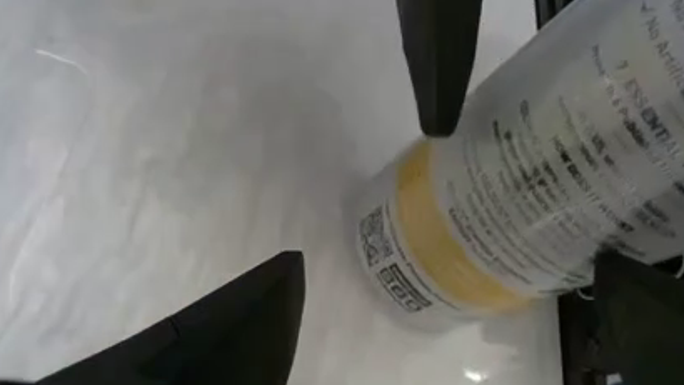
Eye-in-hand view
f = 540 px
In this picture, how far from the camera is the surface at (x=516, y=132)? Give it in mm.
110 mm or so.
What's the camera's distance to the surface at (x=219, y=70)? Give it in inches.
7.0 in, roughly.
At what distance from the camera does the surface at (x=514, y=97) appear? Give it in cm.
Approximately 11.2 cm.
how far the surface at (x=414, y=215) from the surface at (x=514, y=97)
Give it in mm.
They're about 42 mm apart.
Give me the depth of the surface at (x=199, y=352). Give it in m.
0.069 m.
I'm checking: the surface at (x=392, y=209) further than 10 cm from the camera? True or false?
true
